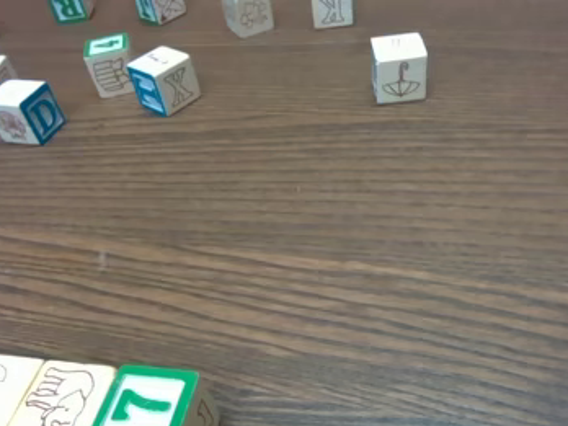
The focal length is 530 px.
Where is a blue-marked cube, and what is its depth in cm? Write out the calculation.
Position in the image: (22, 108)
Edge pixels: (5, 81), (43, 142)
Apparent size = √((43 - 5)² + (142 - 81)²) = 72 px
True size ≈ 4.4 cm
Depth = focal length × true size / apparent size = 530 × 4.4 / 72 = 32.4 cm
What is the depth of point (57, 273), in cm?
26.1
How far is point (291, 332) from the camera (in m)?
0.222
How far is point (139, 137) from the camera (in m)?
0.336
